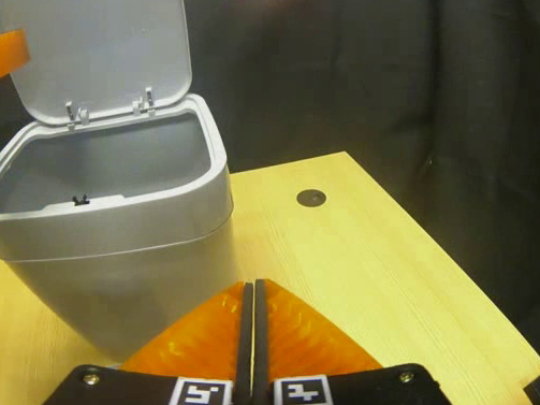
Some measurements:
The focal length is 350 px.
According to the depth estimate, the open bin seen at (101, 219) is 191 mm from the camera.
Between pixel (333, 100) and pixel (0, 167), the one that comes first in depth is pixel (0, 167).
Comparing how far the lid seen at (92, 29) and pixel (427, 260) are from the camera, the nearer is the lid seen at (92, 29).
